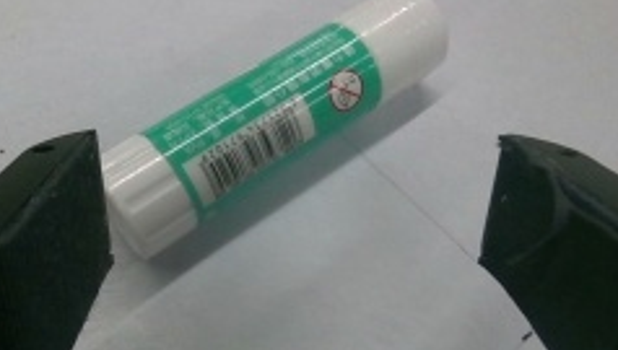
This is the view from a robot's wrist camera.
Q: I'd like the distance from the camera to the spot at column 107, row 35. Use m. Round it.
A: Around 0.17 metres
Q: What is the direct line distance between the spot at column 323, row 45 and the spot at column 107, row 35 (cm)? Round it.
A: Around 7 centimetres
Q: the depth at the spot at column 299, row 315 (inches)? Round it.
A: Around 5 inches
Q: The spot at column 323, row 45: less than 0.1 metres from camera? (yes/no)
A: No
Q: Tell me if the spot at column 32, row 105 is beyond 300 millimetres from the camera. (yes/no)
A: No
